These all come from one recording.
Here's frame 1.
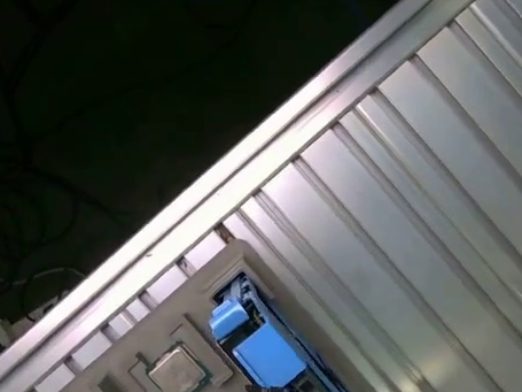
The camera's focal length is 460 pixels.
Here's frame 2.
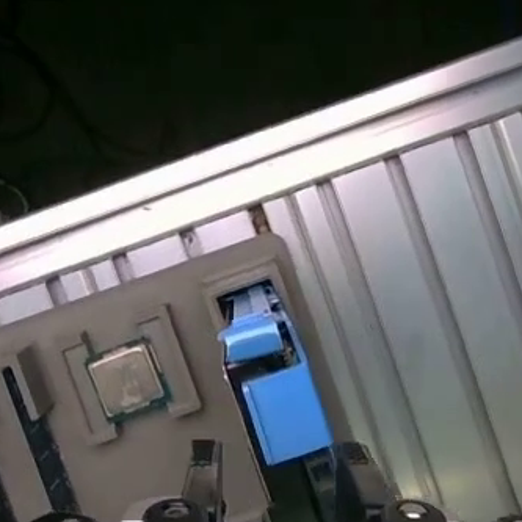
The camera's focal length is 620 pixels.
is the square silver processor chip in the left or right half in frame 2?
Left.
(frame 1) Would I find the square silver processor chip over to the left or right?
Left.
